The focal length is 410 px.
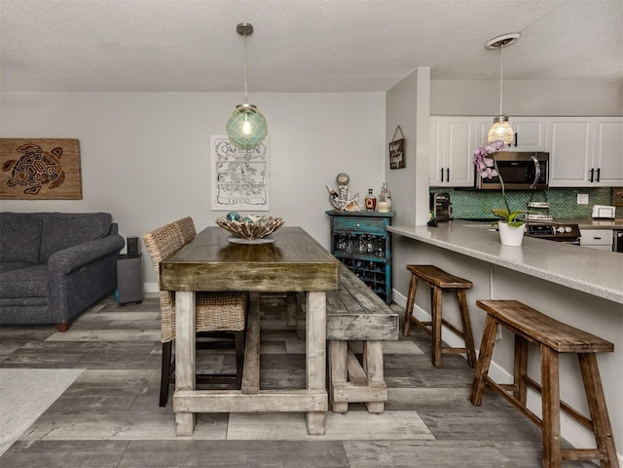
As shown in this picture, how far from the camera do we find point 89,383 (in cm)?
247

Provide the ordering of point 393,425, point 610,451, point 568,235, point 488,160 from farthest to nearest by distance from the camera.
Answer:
point 568,235 > point 488,160 > point 393,425 > point 610,451

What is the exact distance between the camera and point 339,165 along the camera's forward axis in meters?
4.77

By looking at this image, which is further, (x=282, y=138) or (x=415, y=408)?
(x=282, y=138)

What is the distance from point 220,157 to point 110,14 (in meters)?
2.18

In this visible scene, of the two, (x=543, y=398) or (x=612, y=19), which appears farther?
(x=612, y=19)

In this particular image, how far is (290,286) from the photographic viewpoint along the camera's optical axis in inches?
74.8

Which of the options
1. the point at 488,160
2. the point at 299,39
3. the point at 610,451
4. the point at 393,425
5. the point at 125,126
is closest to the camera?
the point at 610,451

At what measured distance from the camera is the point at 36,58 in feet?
11.2

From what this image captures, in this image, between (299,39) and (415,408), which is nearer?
(415,408)

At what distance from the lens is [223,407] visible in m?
1.95

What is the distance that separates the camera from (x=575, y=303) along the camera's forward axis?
186cm

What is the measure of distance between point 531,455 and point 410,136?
9.43 ft

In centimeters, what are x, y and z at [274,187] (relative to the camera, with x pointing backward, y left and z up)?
(-476, 44, 54)

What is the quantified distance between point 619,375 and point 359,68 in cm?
309

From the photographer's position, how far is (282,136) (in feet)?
15.5

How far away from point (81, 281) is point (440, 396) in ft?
10.5

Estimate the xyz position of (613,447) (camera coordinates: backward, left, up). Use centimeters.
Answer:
(-159, -119, -83)

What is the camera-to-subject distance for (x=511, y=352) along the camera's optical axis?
2361mm

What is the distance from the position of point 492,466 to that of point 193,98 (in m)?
4.40

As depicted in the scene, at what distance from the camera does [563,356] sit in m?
1.93

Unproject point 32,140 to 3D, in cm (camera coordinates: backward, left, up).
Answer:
(-457, 314, 105)

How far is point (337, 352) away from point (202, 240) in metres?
1.18
